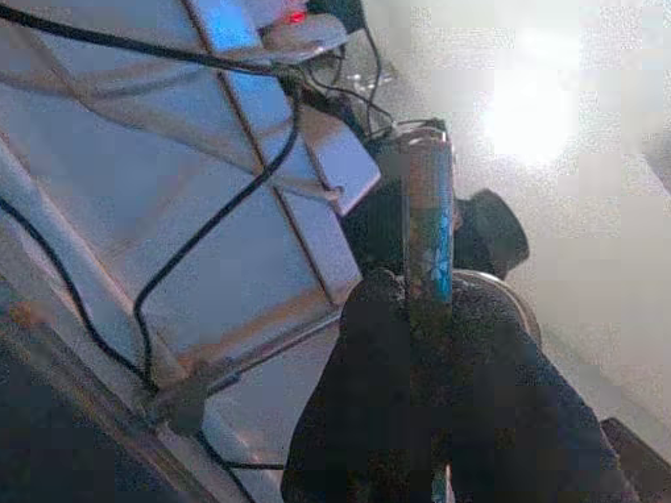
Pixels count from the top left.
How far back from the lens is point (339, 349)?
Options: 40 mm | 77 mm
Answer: 77 mm
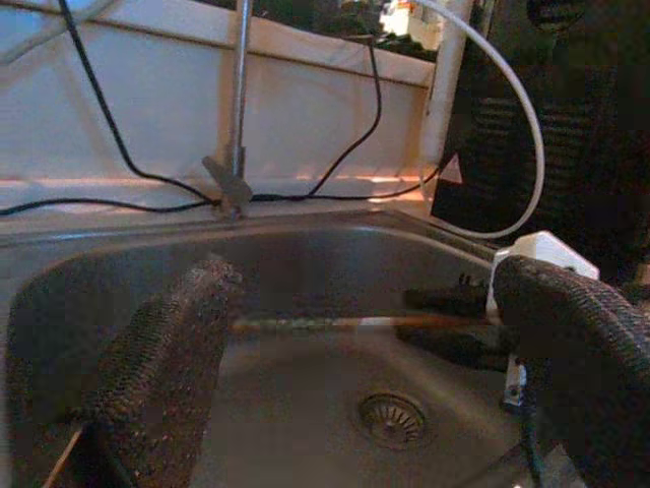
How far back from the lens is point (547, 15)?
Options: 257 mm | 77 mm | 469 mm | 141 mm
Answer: 469 mm
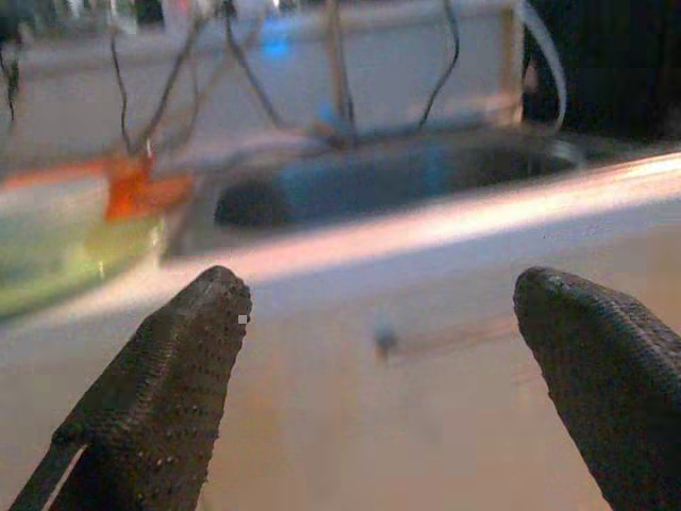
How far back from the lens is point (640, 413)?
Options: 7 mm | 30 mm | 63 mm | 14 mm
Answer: 63 mm
